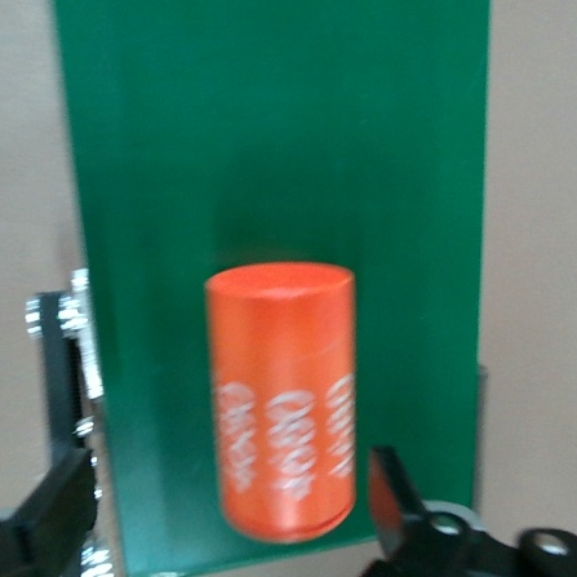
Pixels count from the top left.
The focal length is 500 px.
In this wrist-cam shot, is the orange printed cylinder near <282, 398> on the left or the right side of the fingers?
right

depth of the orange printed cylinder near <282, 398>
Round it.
around 14 cm

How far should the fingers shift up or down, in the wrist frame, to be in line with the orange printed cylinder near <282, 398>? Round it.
up: 3 cm

